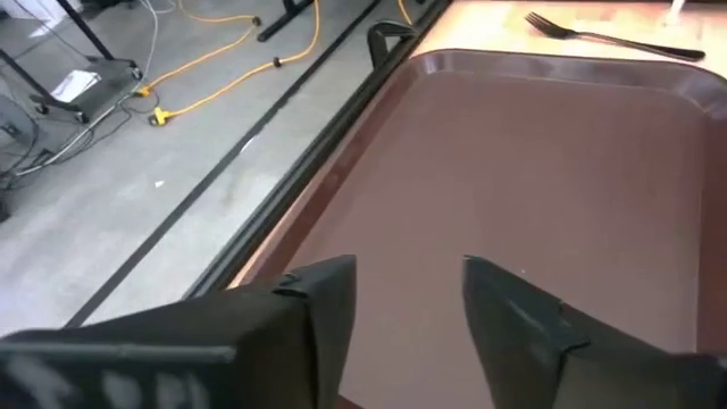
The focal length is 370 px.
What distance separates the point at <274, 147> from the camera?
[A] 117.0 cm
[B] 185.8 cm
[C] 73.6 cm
B
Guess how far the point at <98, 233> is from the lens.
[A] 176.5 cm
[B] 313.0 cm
A
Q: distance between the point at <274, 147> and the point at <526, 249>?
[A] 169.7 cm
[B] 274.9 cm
A
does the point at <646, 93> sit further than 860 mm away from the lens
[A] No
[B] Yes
A
